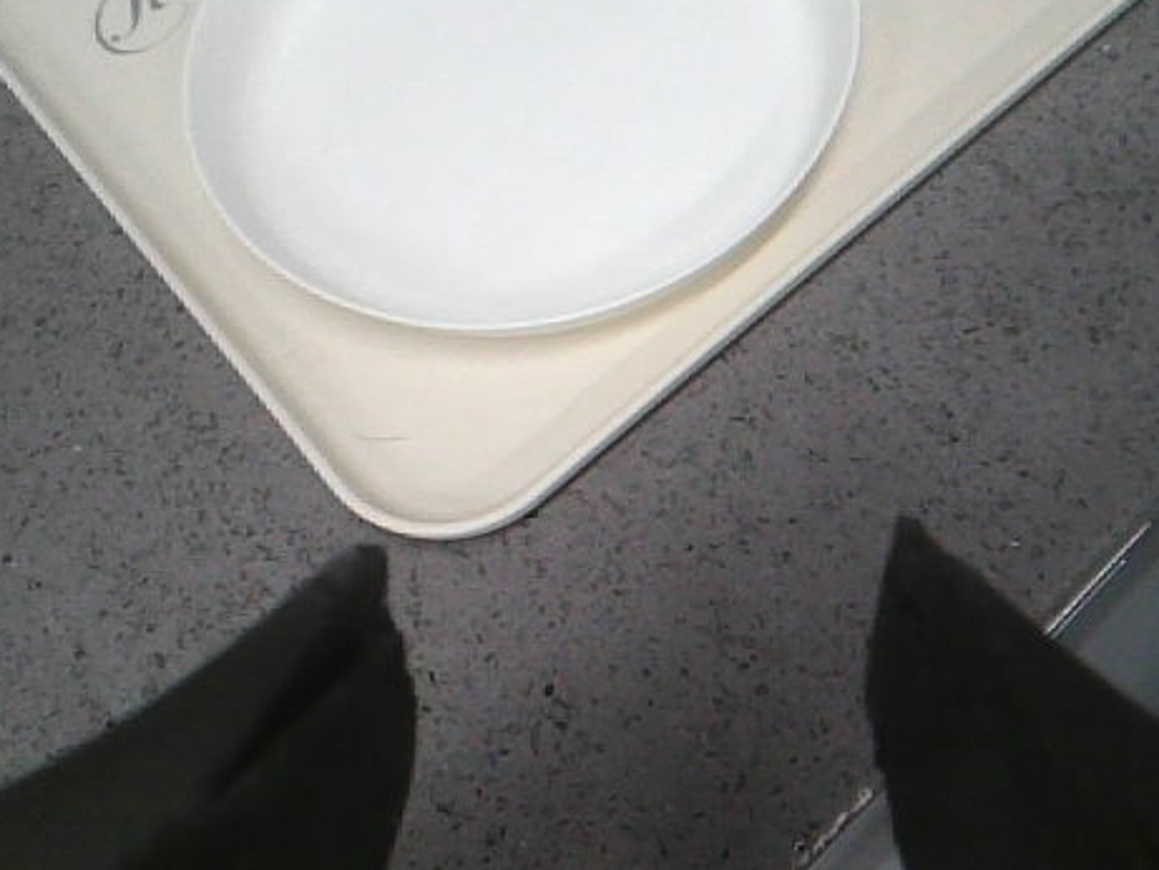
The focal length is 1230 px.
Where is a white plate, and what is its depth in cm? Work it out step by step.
Pixel: (524, 61)
Edges: (187, 67), (853, 67)
Size in the image = 853 - 187 = 666 px
Physical size ≈ 18.2 cm
Distance = focal length × physical size / size in the image = 1230 × 18.2 / 666 = 33.6 cm
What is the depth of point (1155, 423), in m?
0.286
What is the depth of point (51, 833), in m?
0.069
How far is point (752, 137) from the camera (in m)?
0.329
